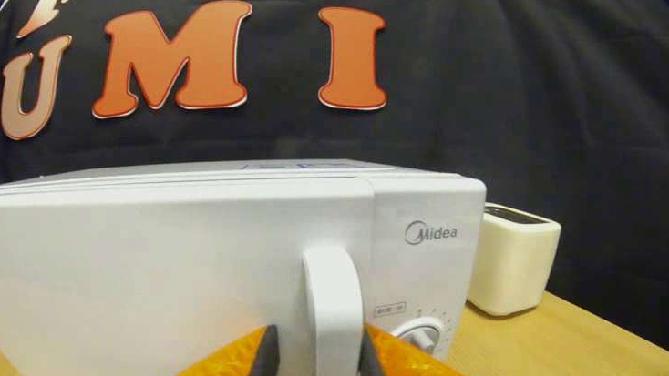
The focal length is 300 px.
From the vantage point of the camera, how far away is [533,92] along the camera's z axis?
701 millimetres

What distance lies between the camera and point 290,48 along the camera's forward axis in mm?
583

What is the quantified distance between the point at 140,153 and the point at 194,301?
57.5 centimetres

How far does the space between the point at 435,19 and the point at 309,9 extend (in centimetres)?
35.4

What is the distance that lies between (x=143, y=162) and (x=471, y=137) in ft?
2.609

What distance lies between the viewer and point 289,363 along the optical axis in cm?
12.7

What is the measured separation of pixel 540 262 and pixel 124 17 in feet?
3.339

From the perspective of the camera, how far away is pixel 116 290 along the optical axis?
0.336 ft

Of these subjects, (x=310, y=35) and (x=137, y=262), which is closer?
(x=137, y=262)

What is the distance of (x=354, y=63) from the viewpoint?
62.2 centimetres

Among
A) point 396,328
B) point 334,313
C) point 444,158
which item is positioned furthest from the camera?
point 444,158

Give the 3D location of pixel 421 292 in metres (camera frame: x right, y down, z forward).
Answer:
(0.048, 0.063, 0.143)

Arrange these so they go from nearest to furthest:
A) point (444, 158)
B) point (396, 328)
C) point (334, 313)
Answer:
point (334, 313) < point (396, 328) < point (444, 158)

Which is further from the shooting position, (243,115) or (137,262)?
(243,115)

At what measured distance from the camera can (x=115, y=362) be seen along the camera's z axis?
10.3 cm

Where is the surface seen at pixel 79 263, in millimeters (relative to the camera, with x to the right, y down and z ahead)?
(-123, 40, 97)

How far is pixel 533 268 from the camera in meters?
0.320

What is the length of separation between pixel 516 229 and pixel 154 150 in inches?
26.80

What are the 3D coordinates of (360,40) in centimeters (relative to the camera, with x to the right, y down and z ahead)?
(7.0, -40.2, 61.7)

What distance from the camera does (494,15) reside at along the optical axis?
2.138ft

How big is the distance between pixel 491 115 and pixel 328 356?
79.8 centimetres

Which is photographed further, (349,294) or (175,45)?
(175,45)

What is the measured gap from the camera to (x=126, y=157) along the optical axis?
1.733 feet
